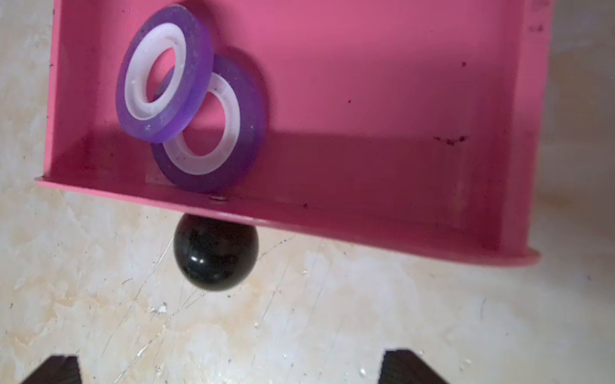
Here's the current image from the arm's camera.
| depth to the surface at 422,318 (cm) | 19 |
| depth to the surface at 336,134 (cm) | 13 |
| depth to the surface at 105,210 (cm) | 25 |
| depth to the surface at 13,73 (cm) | 31 |
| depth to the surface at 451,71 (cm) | 12 |
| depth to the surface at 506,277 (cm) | 18 |
